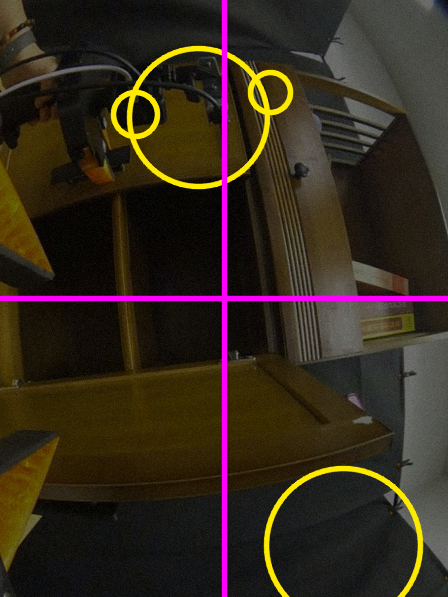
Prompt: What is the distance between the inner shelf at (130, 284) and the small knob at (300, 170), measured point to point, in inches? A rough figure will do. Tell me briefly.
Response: Just about 14 inches.

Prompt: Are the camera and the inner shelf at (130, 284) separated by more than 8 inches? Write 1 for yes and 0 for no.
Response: 1

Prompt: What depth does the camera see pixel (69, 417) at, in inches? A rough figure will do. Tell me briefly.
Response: It's roughly 9 inches from the lens.

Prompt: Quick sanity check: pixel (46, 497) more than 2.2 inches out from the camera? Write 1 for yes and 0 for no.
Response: 1

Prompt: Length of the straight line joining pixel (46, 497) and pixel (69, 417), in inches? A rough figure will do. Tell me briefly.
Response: Roughly 5 inches.

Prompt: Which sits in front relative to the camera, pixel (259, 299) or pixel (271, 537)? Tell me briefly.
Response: Should be pixel (259, 299).

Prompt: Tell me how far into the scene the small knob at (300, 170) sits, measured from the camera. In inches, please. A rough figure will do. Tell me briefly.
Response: Its depth is about 17 inches.

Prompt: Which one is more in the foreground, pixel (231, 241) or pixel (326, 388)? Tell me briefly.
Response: Pixel (326, 388) is closer to the camera.

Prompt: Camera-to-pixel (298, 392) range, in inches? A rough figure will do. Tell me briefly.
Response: 9 inches or so.

